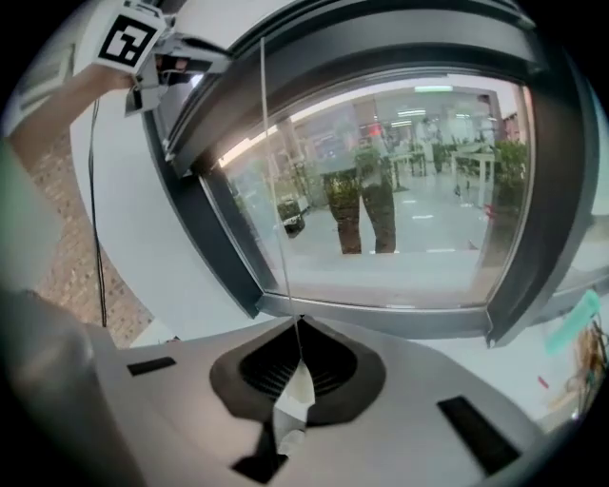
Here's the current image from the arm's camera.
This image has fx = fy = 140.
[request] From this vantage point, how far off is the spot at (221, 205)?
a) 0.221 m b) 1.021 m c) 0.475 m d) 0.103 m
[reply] c) 0.475 m
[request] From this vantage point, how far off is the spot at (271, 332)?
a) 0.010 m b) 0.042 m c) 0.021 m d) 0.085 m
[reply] d) 0.085 m
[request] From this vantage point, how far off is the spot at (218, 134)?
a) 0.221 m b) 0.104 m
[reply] a) 0.221 m
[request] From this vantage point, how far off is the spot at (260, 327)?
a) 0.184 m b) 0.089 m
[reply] b) 0.089 m
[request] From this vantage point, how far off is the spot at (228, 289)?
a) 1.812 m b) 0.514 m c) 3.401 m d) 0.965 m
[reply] b) 0.514 m
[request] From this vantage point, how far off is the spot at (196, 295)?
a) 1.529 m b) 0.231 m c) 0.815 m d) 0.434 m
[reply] d) 0.434 m
